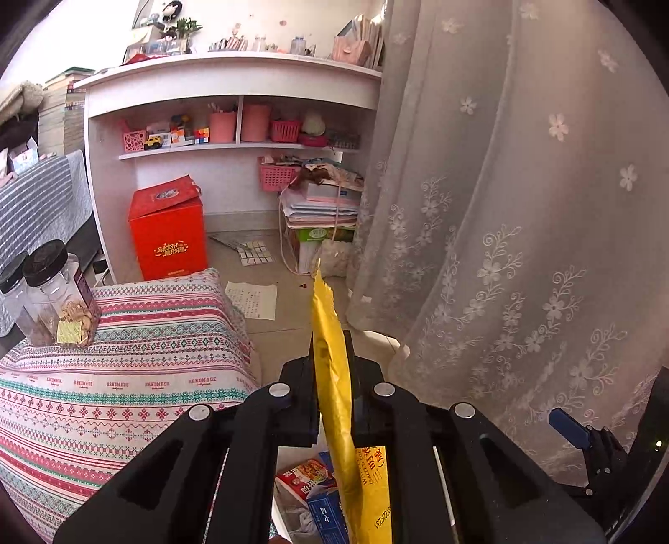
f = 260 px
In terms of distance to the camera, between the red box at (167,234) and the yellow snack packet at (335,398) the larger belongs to the red box.
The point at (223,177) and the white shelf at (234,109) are 33.6 centimetres apart.
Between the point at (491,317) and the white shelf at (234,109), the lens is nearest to the point at (491,317).
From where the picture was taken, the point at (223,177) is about 101.5 centimetres away.
